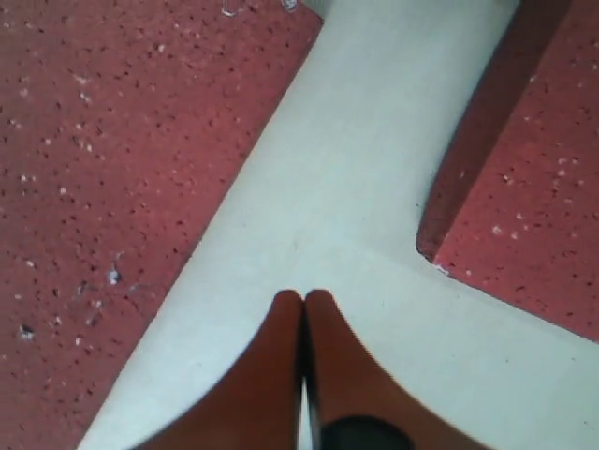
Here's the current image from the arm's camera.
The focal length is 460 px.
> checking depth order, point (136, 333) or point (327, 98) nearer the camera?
point (136, 333)
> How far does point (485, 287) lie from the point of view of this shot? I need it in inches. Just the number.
7.1
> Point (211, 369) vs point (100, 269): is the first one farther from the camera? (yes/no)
Yes.
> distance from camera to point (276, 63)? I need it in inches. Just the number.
6.4
